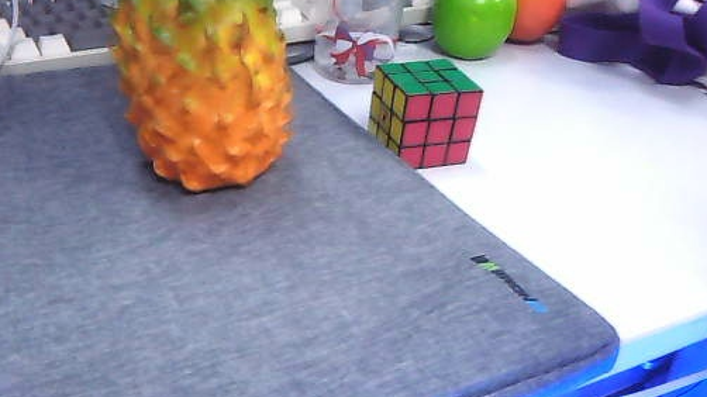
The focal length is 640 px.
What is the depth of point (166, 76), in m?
0.335
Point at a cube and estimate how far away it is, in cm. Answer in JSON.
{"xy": [424, 107], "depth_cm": 42.9}
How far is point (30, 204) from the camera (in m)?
0.359
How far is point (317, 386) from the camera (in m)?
0.255
